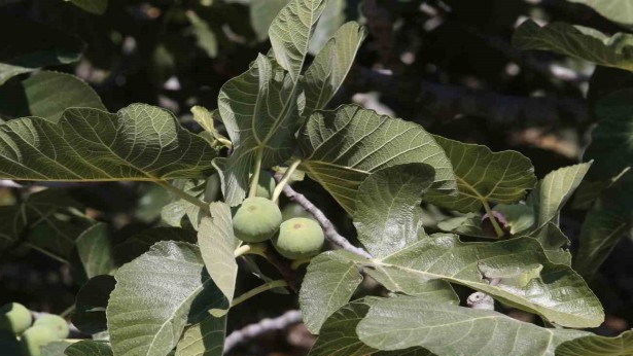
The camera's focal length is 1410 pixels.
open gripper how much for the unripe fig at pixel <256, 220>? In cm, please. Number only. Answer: 3.7
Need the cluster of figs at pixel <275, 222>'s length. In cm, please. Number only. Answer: 9.7
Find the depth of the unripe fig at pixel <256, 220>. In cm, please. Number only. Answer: 101.0
